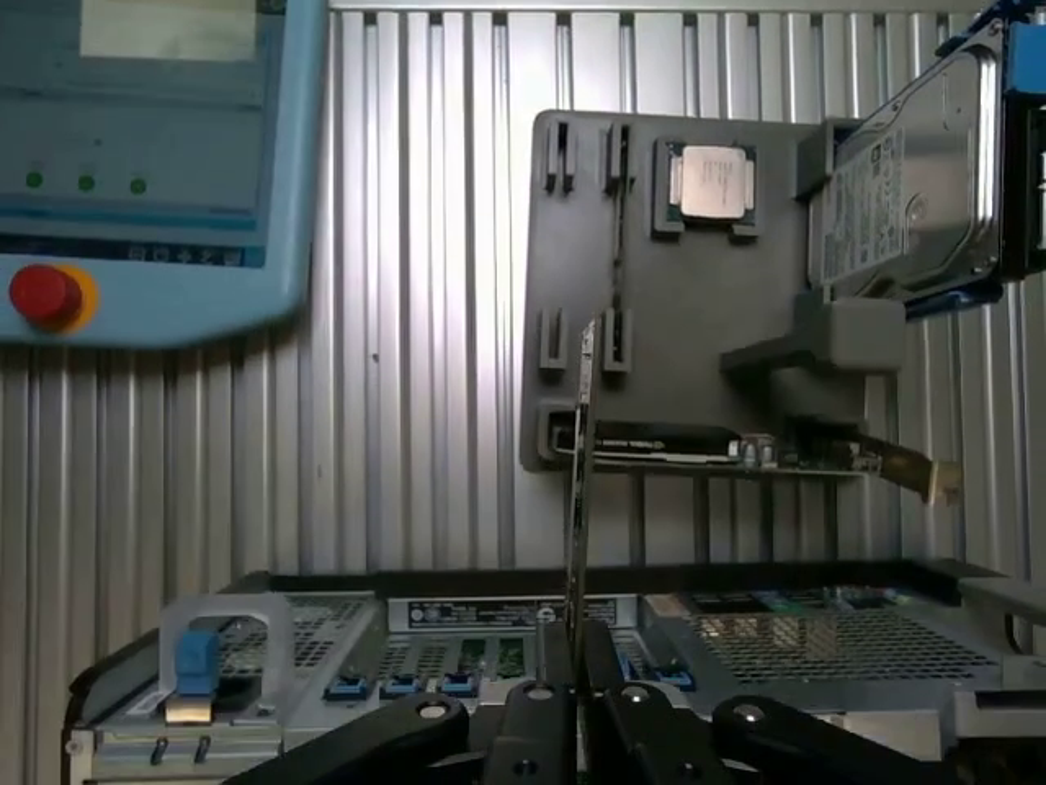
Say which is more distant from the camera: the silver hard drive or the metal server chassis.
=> silver hard drive
